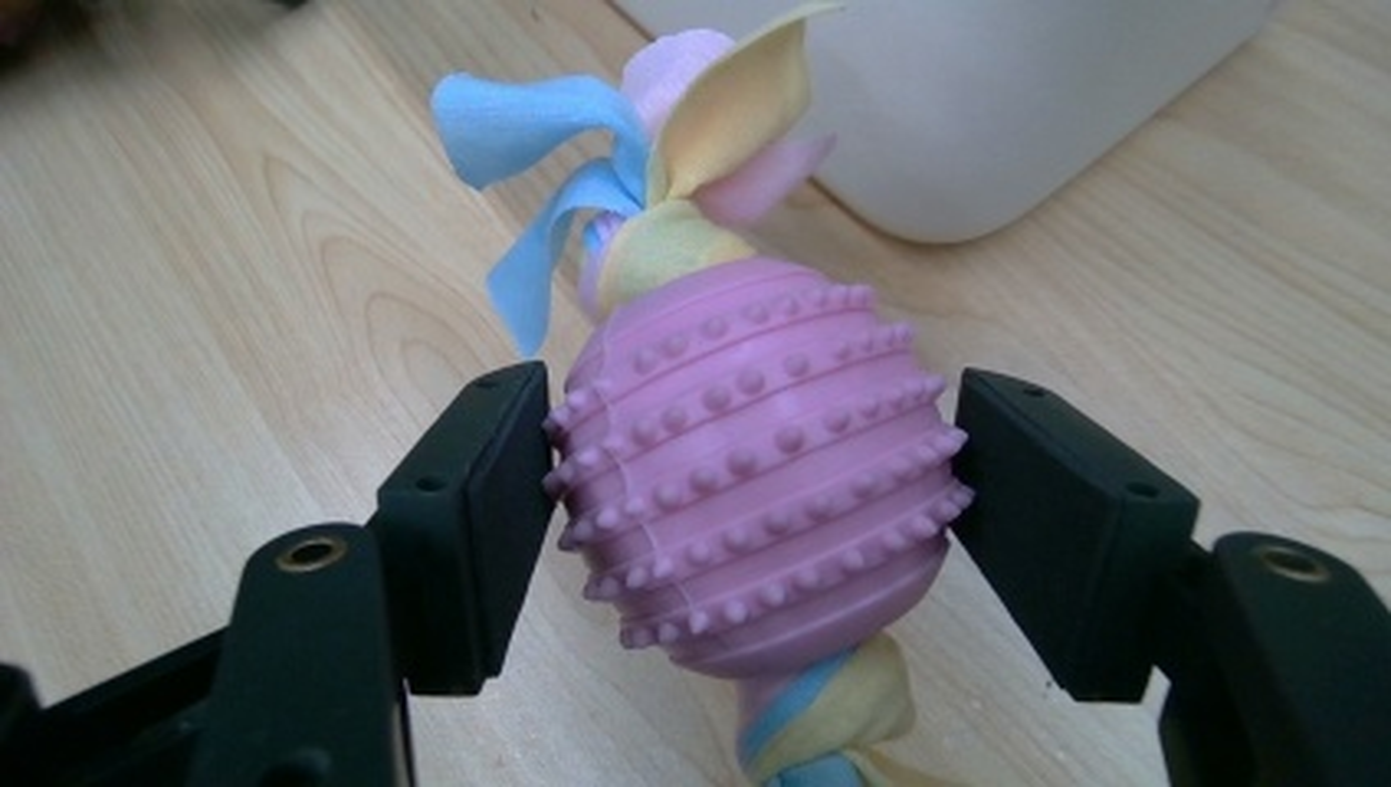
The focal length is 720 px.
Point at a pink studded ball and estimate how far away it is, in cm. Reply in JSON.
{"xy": [759, 490], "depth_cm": 7.9}
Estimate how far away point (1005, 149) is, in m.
0.164
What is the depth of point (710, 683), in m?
0.172
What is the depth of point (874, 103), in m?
0.164
